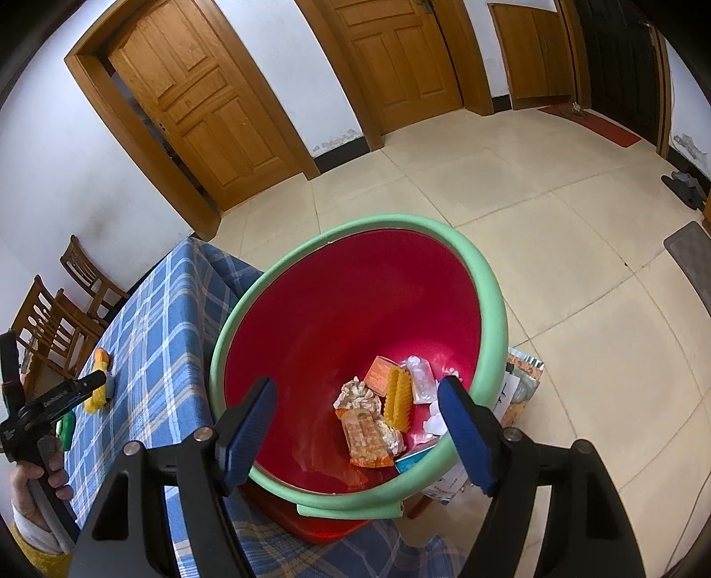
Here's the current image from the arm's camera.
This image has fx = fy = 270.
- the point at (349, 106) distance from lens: 1298 millimeters
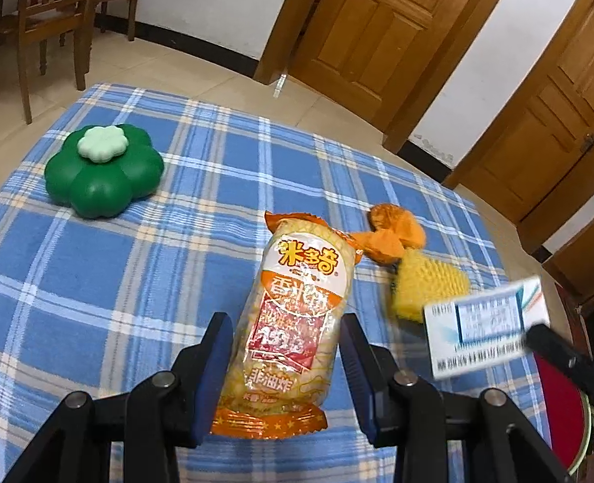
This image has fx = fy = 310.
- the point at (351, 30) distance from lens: 1573 millimeters
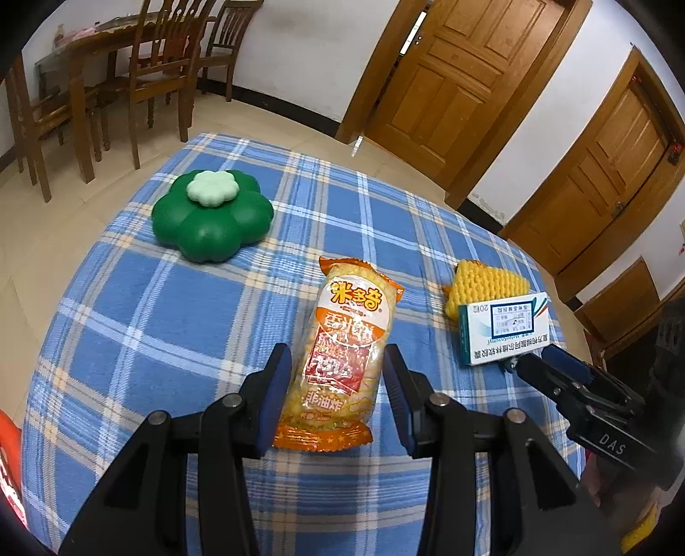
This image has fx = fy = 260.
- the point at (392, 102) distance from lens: 1586 millimeters
